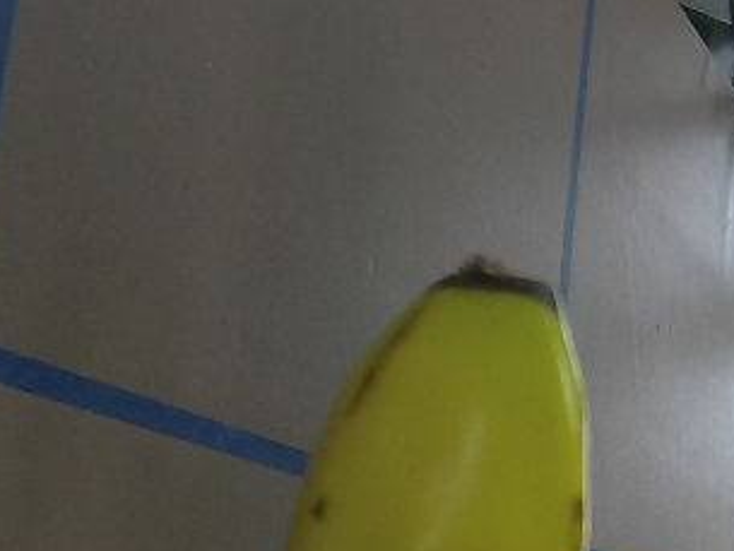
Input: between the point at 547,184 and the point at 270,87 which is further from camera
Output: The point at 547,184.
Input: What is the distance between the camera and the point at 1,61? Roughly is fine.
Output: 318mm.
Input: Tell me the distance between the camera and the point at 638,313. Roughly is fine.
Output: 736mm.
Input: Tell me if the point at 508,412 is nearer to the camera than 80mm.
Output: No.
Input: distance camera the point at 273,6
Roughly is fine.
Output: 430mm.
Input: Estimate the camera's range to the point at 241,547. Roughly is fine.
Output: 391mm.
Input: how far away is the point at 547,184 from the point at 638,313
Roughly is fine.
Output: 151mm.
